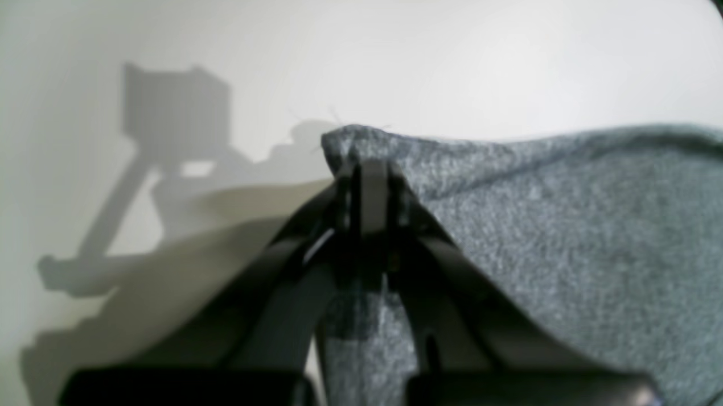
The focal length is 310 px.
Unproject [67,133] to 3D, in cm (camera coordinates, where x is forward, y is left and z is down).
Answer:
(14.6, 13.7, -3.2)

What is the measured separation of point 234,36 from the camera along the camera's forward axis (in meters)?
0.162

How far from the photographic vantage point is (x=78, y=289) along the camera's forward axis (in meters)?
0.143

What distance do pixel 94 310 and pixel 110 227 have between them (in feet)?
0.128

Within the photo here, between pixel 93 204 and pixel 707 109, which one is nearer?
pixel 93 204

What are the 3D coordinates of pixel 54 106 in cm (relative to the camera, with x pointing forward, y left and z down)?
(14.6, 14.3, -4.5)

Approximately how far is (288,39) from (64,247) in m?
0.147

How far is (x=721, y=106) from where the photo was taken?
216 mm

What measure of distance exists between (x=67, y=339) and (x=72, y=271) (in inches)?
1.21

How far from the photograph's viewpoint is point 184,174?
0.154 metres

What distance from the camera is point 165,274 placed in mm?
150

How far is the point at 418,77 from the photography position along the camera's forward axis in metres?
0.178

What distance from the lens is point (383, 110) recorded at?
0.173 m

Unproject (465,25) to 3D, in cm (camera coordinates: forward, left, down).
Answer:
(18.7, -6.4, -10.8)

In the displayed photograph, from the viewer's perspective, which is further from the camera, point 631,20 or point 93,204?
point 631,20

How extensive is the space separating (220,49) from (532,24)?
18.8cm

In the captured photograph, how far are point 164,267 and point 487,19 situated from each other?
0.752 feet

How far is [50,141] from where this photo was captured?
0.144 meters

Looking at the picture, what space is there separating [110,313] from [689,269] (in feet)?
1.108

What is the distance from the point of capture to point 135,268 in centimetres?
14.8

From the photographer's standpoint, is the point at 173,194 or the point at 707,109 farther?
the point at 707,109
